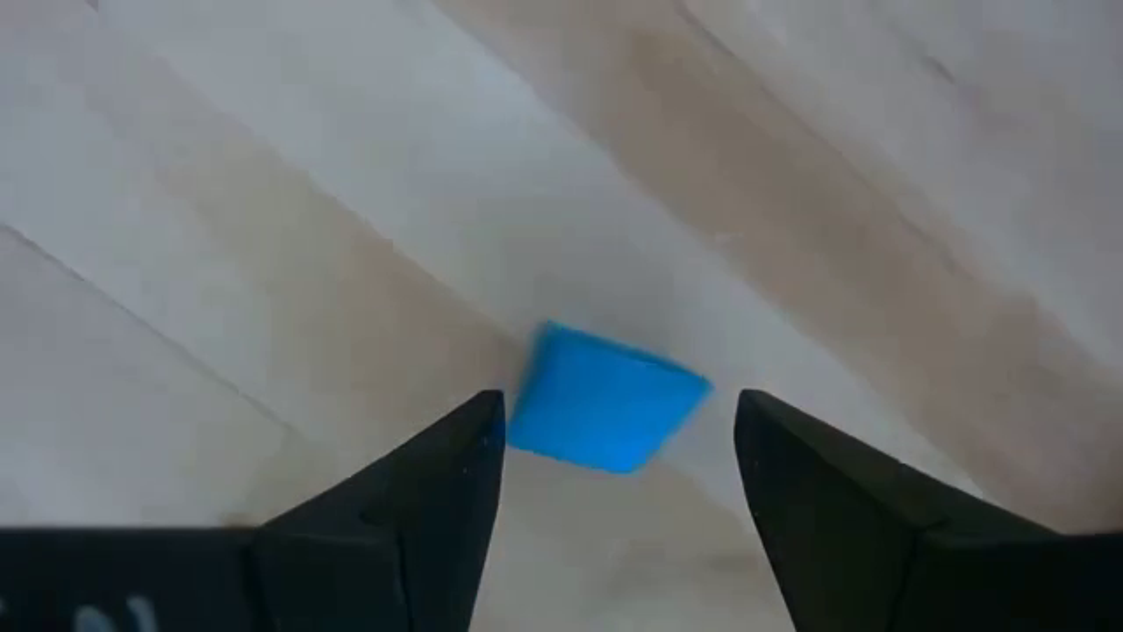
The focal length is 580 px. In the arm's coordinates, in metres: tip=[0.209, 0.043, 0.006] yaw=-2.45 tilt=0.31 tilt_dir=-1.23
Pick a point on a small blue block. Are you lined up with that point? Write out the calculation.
Small blue block: at (609, 402)
Spot straight below the gripper: (606, 397)
Error right in the picture ≈ 0.001 m
Error up in the picture ≈ -0.002 m
Picture right, in the arm's axes = (cos(yaw), sin(yaw)) = (cos(-2.45), sin(-2.45)) = (-0.770, -0.638)
Picture up, in the arm's axes = (-sin(yaw), cos(yaw)) = (0.638, -0.770)
Move = error right × picture right + error up × picture up = 0.001 × (-0.770, -0.638) + (-0.002) × (0.638, -0.770) = (-0.002, 0.001) m
Target = tip + move = (0.209, 0.043) + (-0.002, 0.001) = (0.207, 0.044) m
Length of the move = √((-0.002)² + 0.001²) = 0.002 m
Lined up (within 0.02 m)? 0.002 < 0.02, so yes
